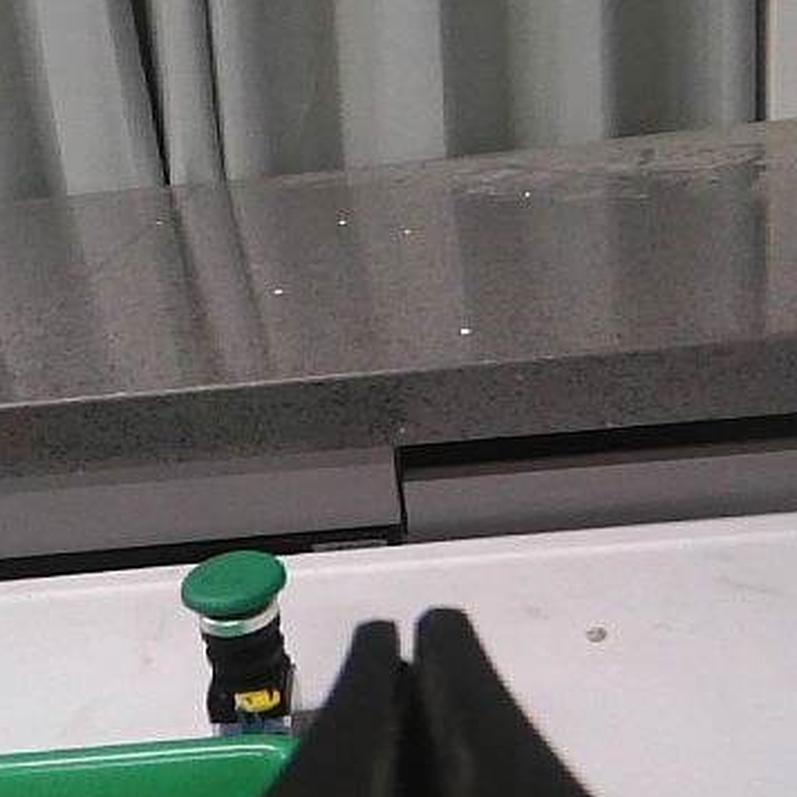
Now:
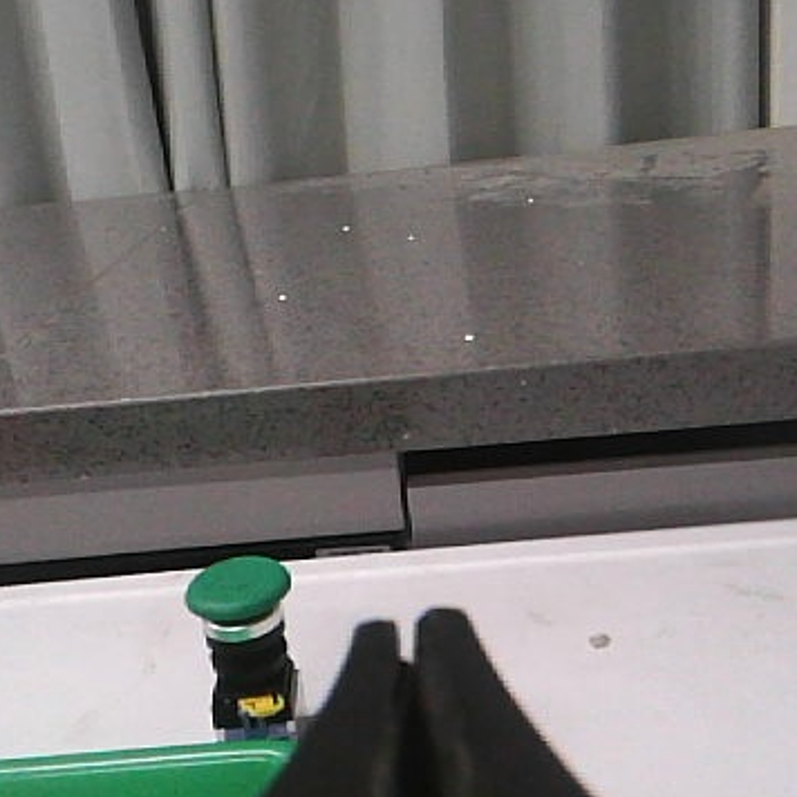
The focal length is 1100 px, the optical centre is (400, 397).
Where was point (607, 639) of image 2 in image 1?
[604, 633]
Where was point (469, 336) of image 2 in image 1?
[465, 330]
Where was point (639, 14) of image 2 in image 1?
[635, 7]
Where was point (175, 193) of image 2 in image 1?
[171, 188]
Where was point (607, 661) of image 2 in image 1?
[604, 655]
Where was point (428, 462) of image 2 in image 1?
[424, 456]
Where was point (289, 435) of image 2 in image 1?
[285, 429]
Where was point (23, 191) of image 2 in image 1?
[19, 186]
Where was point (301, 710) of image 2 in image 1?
[297, 705]
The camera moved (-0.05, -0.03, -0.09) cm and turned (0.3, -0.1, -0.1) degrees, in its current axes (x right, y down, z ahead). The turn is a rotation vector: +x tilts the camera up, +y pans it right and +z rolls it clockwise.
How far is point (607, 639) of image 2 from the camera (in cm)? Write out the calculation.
Same point in image 1: (604, 633)
Lens distortion: small
Corrected for the turn = (604, 633) rotated by (-0.3, 0.1, 0.1) degrees = (606, 639)
Shift in x = 606 − 607 = -1 px, too small to triangulate
Depth ≈ 47.5 cm
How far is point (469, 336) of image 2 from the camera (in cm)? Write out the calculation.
Same point in image 1: (465, 330)
Lens distortion: small
Corrected for the turn = (465, 330) rotated by (-0.3, 0.1, 0.1) degrees = (467, 336)
Shift in x = 467 − 469 = -2 px, too small to triangulate
Depth ≈ 57.5 cm
